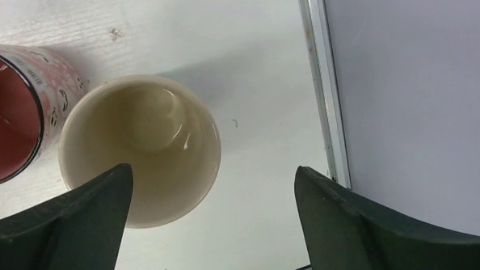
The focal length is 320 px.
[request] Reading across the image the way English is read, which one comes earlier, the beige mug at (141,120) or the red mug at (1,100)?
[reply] the red mug
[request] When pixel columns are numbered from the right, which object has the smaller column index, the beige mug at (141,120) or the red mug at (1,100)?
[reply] the beige mug
